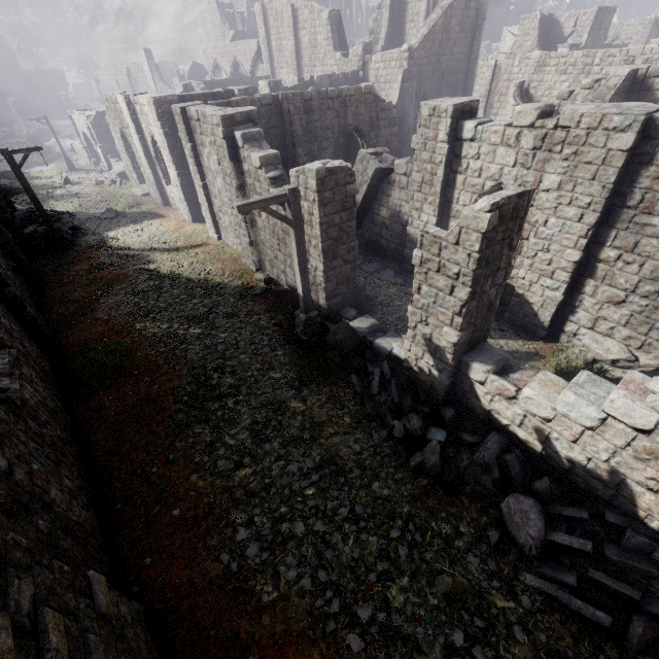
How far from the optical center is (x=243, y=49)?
3912 cm

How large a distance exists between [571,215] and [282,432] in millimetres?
9052

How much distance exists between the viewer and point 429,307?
22.3 ft

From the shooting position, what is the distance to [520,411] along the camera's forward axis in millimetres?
6441

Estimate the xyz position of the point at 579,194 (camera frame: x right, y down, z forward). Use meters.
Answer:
(6.12, -3.32, 8.08)

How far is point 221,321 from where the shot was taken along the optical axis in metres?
11.8

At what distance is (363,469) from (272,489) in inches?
78.3

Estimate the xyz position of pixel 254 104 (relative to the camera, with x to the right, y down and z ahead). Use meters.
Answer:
(-3.59, -10.82, 15.84)

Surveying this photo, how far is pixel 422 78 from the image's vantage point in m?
28.0

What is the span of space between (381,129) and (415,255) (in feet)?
59.9

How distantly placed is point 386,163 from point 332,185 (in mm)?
6133

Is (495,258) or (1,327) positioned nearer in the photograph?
(495,258)

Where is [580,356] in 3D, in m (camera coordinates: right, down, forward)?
(7.18, 0.78, 9.44)

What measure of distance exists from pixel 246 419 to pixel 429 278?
554cm

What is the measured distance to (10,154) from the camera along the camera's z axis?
48.9 feet

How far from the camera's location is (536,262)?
9562 mm

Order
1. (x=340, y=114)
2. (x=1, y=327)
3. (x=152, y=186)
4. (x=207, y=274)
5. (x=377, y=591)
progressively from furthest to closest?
(x=152, y=186), (x=340, y=114), (x=207, y=274), (x=1, y=327), (x=377, y=591)

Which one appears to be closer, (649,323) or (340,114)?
(649,323)

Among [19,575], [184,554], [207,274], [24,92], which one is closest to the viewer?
[19,575]

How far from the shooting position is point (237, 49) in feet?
131

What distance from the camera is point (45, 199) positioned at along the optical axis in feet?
84.6

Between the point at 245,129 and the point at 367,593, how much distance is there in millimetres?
13127

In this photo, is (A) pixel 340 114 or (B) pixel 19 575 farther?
(A) pixel 340 114
